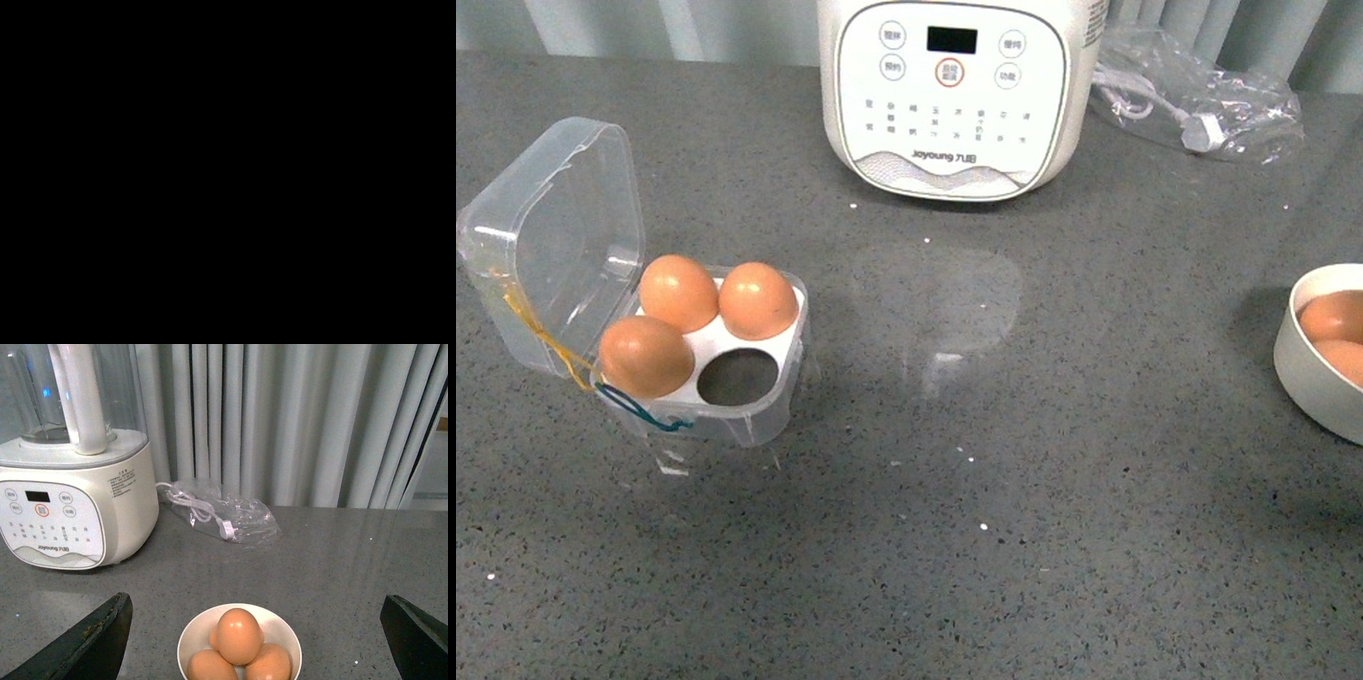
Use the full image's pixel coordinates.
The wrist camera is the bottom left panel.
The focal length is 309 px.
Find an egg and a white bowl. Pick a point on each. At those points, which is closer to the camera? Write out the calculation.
Egg: pixel (239, 634), depth ≈ 27.5 cm
White bowl: pixel (276, 621), depth ≈ 32.7 cm
Compare the depths: 27.5 < 32.7
Closer: egg
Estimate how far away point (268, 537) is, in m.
0.544
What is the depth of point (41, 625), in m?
0.372
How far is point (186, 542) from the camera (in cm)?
54.0
